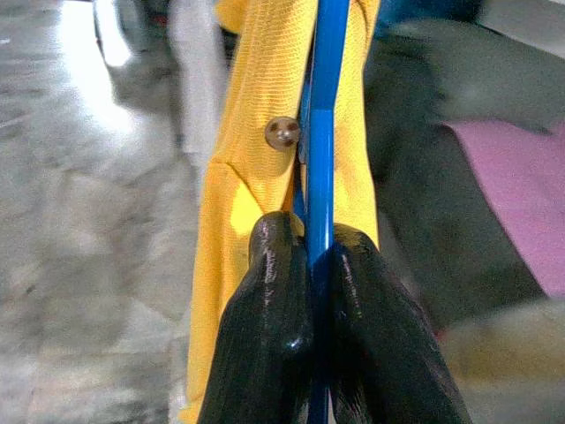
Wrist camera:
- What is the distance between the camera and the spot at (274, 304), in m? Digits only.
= 0.063
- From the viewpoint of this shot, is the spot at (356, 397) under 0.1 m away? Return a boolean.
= true
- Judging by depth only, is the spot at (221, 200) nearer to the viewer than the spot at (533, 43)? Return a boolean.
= true
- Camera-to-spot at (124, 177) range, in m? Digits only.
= 1.164
